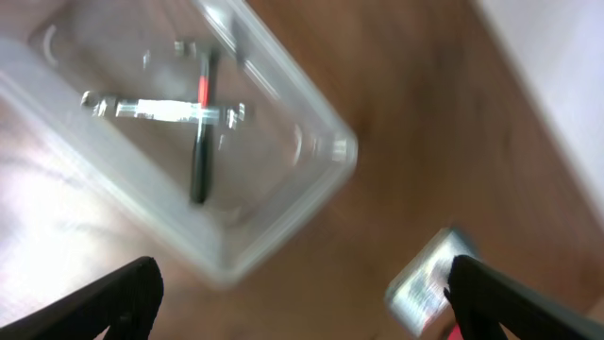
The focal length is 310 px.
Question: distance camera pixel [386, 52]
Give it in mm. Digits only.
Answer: 396

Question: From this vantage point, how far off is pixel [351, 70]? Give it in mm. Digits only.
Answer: 388

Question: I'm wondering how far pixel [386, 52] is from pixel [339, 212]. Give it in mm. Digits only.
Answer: 218

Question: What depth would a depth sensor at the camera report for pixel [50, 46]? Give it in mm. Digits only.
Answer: 309

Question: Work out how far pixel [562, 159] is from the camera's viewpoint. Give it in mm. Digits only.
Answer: 492

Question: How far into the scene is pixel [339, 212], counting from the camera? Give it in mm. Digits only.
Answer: 408

